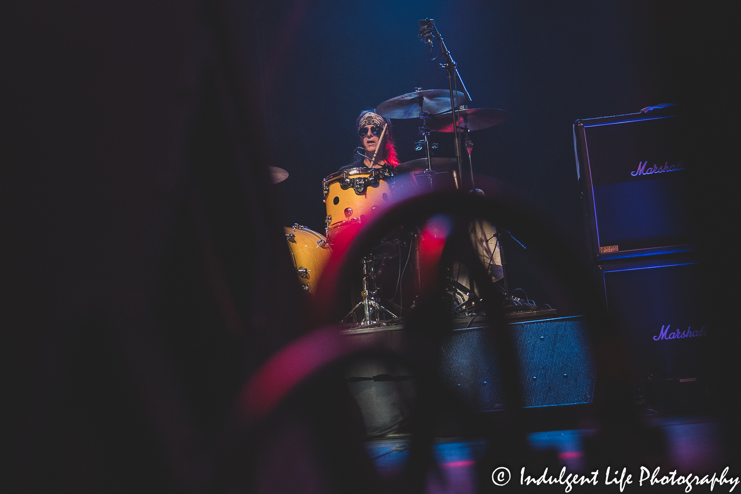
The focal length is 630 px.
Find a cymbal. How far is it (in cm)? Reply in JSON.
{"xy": [414, 101], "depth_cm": 352.9}
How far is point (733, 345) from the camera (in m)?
1.21
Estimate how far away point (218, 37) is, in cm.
112.4
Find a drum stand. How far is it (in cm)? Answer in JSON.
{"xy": [369, 297], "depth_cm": 285.8}
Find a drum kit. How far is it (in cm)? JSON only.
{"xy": [377, 197], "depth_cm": 357.6}
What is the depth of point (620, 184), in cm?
237.5
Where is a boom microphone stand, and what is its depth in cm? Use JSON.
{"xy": [450, 67], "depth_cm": 309.5}
